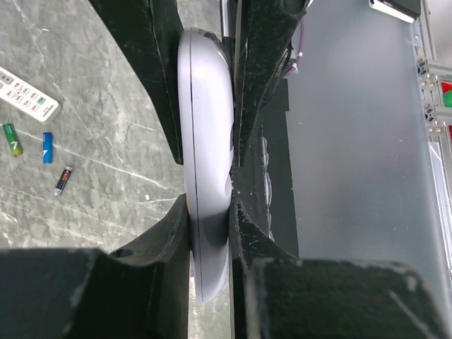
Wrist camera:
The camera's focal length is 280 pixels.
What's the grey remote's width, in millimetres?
19 mm
